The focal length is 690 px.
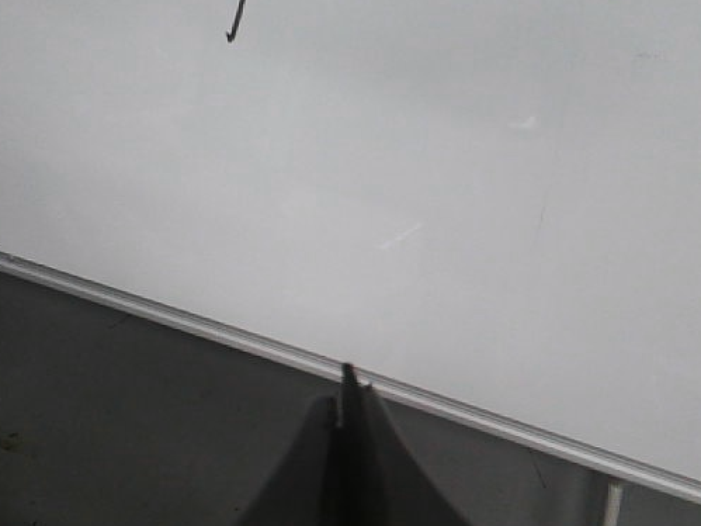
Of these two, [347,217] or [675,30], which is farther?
[347,217]

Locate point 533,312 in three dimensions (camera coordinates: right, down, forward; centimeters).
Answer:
(11.0, 3.0, 42.1)

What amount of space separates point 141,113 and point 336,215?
0.444 ft

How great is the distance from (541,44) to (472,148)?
0.208 feet

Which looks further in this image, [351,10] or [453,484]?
[453,484]

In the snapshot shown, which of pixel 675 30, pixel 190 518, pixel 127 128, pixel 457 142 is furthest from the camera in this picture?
pixel 190 518

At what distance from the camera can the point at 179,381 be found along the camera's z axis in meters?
1.161

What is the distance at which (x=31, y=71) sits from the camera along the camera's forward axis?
0.425m

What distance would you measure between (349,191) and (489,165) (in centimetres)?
8.4

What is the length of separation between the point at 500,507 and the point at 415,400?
0.704 metres

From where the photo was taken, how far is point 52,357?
117.0 centimetres

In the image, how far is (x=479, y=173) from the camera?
384 millimetres

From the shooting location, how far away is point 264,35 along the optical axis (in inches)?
14.86

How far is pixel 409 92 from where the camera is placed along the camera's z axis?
0.371 metres

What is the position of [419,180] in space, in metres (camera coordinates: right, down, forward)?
(0.039, -0.047, 0.396)

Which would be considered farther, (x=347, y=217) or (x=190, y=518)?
(x=190, y=518)

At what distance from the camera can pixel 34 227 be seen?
493 millimetres

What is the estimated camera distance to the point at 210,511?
108.1cm

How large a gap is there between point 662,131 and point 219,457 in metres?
0.930

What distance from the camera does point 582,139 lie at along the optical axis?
0.359m

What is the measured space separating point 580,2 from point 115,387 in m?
1.021

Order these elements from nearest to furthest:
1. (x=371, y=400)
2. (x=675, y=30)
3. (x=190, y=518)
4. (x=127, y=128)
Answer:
(x=371, y=400) < (x=675, y=30) < (x=127, y=128) < (x=190, y=518)

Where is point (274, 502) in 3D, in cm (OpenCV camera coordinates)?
(-0.9, 2.8, 8.0)
